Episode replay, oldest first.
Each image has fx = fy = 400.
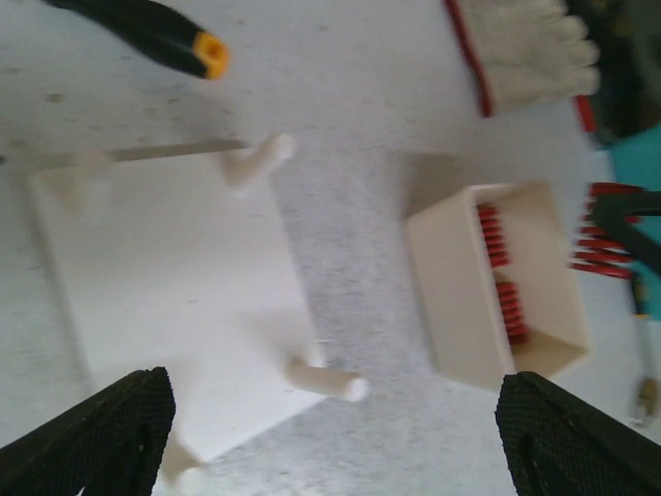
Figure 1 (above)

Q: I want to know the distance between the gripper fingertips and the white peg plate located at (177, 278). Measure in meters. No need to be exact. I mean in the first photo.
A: From the fingertips, the distance to the white peg plate located at (177, 278) comes to 0.14 meters.
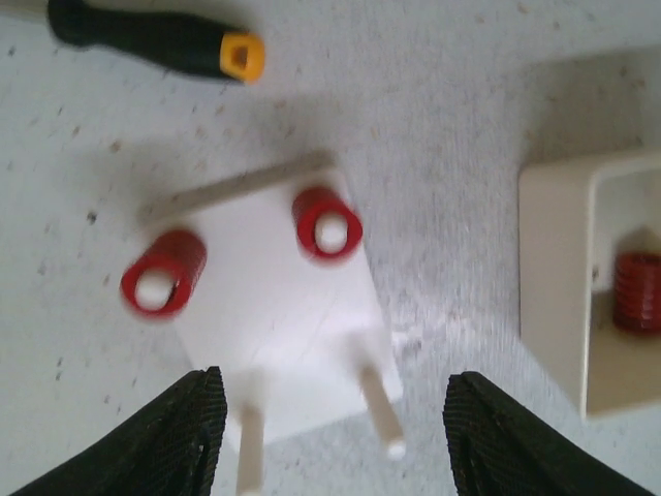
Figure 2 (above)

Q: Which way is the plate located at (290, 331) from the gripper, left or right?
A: Measured against the claw, the plate located at (290, 331) lies left.
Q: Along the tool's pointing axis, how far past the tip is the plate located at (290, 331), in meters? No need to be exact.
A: The along-axis distance from the fingertips to the plate located at (290, 331) works out to 0.13 meters.
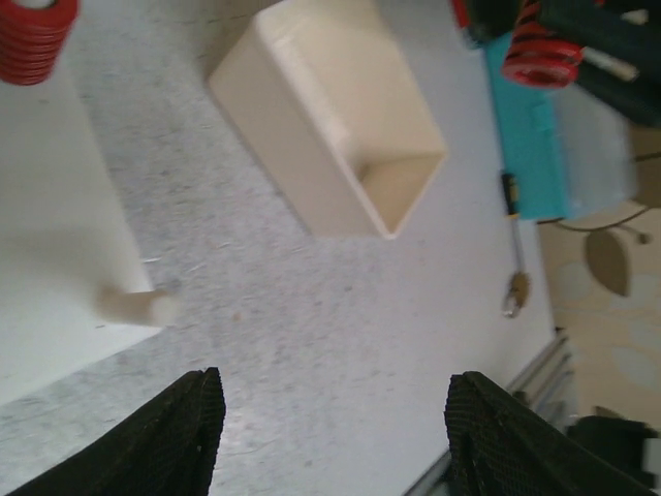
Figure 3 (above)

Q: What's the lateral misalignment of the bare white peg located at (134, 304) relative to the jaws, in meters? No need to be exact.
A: The side-to-side move that centers the gripper on the bare white peg located at (134, 304) is 0.08 meters to the left.
